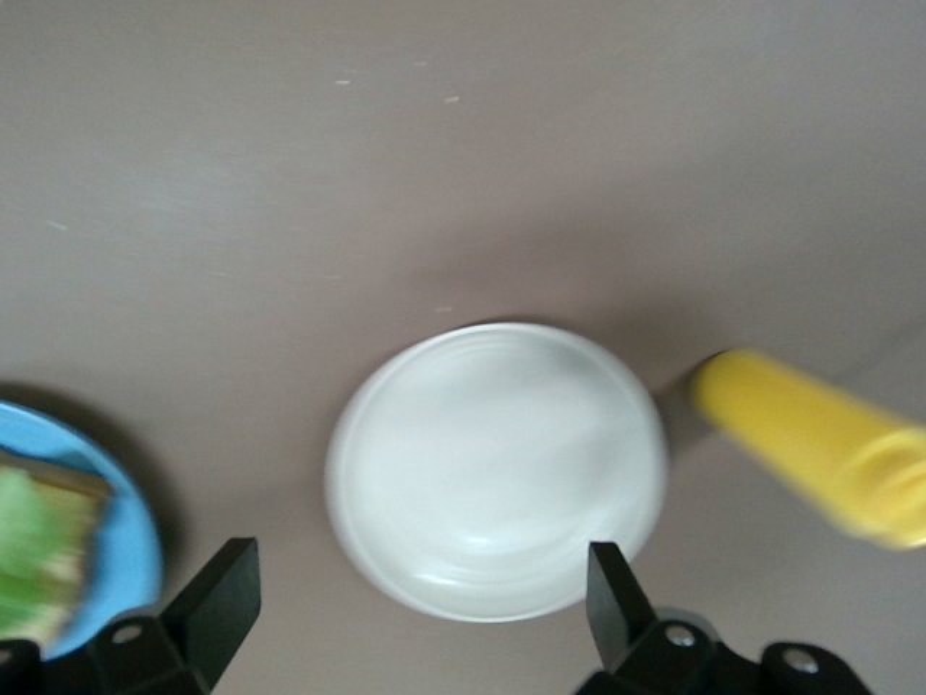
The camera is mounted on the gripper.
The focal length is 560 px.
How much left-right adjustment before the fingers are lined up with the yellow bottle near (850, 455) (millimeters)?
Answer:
Looks like 174mm right.
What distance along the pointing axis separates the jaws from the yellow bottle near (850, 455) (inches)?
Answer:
Something like 2.8in.
